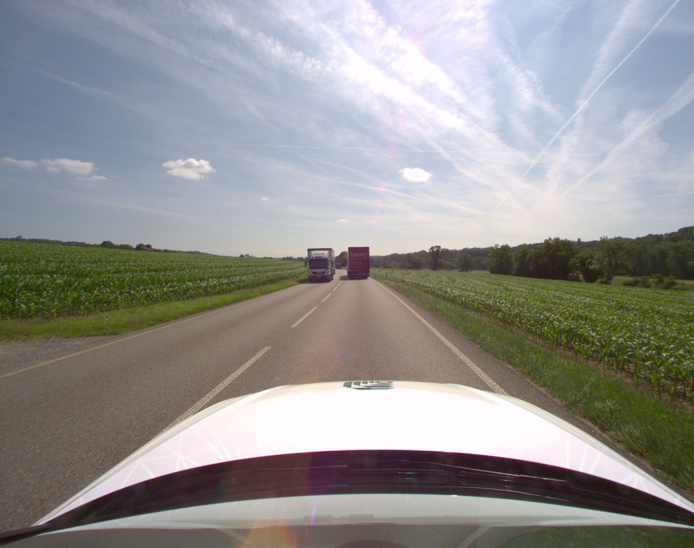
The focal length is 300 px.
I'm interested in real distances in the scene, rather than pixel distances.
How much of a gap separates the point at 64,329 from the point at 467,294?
55.3 ft

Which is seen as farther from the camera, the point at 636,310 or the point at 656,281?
the point at 656,281

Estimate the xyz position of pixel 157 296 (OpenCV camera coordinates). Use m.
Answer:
(-8.23, 0.95, 13.87)

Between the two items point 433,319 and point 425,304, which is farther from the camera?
point 425,304

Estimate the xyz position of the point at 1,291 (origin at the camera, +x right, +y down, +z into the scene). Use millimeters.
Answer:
(-11078, 539, 10508)

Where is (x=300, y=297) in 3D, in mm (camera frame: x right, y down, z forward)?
(-2429, 1189, 16393)

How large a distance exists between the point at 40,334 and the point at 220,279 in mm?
16503

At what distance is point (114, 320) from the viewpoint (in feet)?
30.8

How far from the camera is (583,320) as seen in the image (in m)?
11.0

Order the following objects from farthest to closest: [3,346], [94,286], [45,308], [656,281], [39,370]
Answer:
[656,281]
[94,286]
[45,308]
[3,346]
[39,370]

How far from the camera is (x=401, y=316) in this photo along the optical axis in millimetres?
9292

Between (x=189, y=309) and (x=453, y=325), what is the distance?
911cm

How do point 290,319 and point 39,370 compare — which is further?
point 290,319

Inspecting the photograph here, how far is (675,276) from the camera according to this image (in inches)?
2341

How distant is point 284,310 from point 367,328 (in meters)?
4.67

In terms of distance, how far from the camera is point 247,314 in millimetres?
10477

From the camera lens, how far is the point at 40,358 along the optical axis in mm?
5901

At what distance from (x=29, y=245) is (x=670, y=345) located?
56.9 m

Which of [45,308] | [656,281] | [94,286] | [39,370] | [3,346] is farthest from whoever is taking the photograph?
[656,281]

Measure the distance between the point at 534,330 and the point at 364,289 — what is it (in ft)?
41.0

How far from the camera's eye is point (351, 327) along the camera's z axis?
300 inches

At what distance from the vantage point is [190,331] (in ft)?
26.2

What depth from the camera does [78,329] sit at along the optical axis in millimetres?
8333
